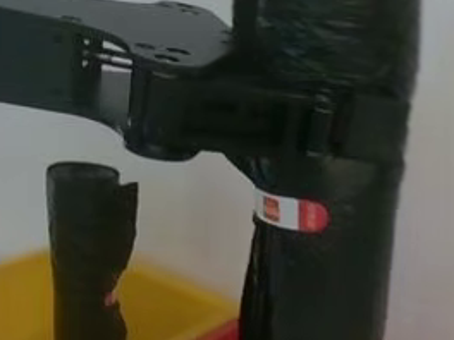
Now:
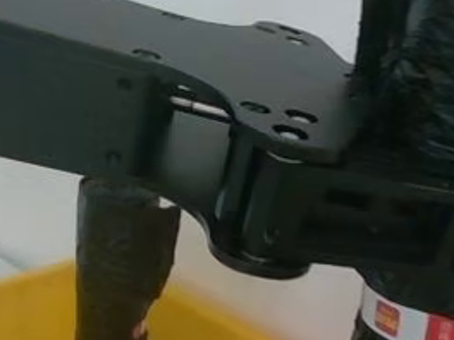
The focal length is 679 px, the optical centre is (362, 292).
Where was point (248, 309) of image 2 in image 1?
[209, 280]
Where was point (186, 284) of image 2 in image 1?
[148, 260]
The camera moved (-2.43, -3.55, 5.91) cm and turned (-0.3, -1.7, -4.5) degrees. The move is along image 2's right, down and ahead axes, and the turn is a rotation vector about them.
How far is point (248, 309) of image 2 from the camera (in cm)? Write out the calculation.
Match in image 1: (209, 280)
Lens distortion: small
Without the rotation = (209, 280) rotated by (0.3, 1.7, 4.5) degrees = (232, 265)
Disparity in y = 265 - 309 = -44 px
Pixels from centre = 265 - 292 = -27 px
Depth = (focal length · move down - pixels from centre · move ahead) / disparity = (679 · (-3.55) - (-27) · 5.91) / (-44) = (-2410.45 - (-159.57)) / (-44) = -2250.88 / (-44) = 51.2 cm
